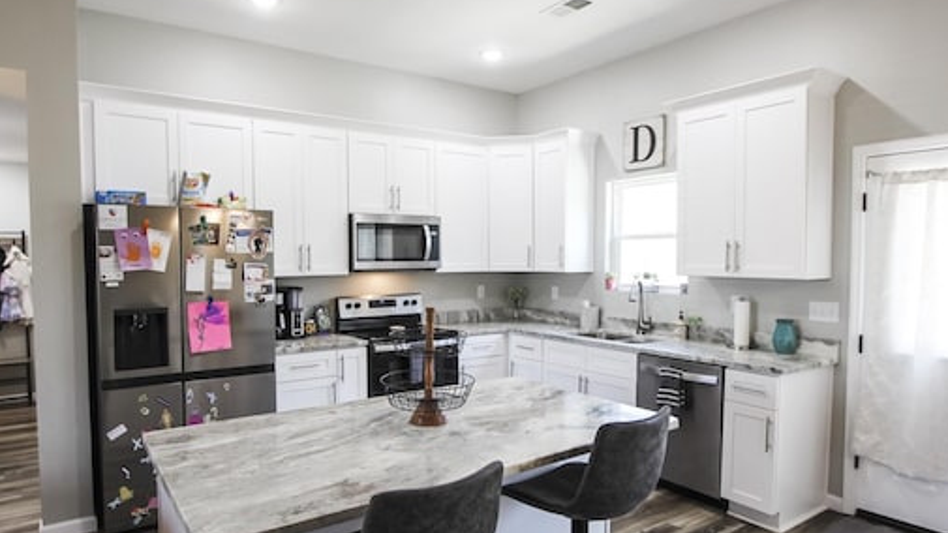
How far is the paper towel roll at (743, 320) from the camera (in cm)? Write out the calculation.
Edge pixels: (742, 296), (742, 350)
Real size ≈ 34.2 cm
Size in the image = 350 - 296 = 54 px
Focal length ≈ 590 px
Depth = focal length · real size / size in the image = 590 · 34.2 / 54 = 373.7 cm
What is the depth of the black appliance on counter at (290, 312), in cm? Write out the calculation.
Edge pixels: (289, 286), (290, 338)
Real size ≈ 38.5 cm
Size in the image = √((290 - 289)² + (338 - 286)²) = 52 px
Depth = focal length · real size / size in the image = 590 · 38.5 / 52 = 436.8 cm
